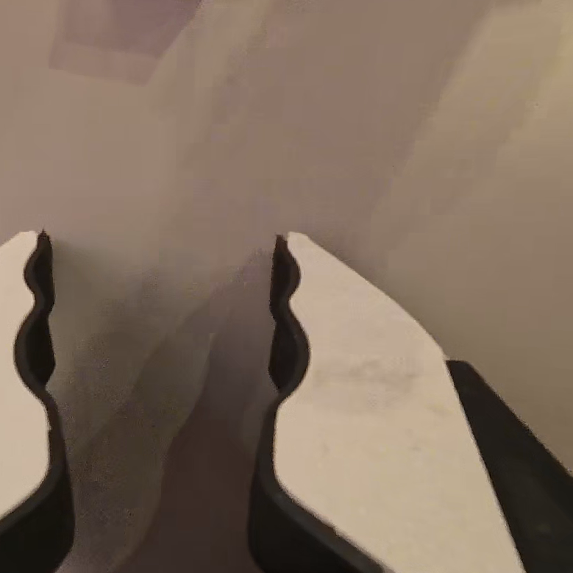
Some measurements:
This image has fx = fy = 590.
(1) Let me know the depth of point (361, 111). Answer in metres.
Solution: 0.159
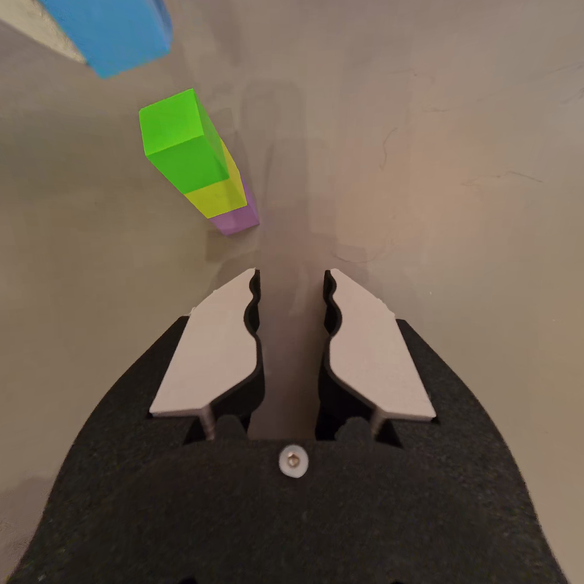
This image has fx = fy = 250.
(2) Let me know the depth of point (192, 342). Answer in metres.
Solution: 0.080
